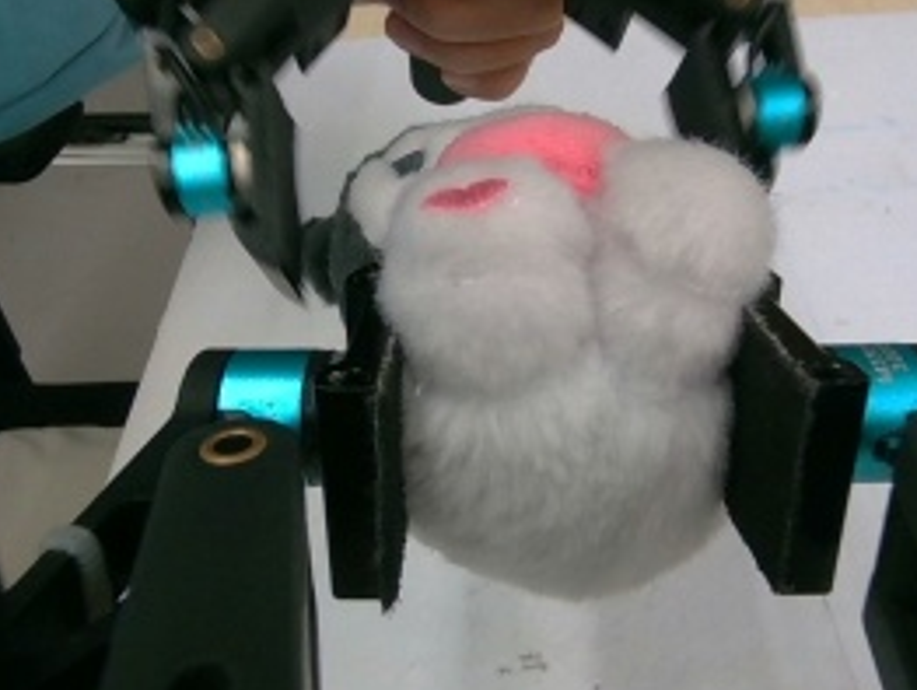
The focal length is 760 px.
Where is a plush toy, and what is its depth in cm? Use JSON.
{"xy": [572, 243], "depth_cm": 9.1}
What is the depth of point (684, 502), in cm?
9.4
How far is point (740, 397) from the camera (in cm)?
9.3
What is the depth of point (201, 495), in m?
0.06
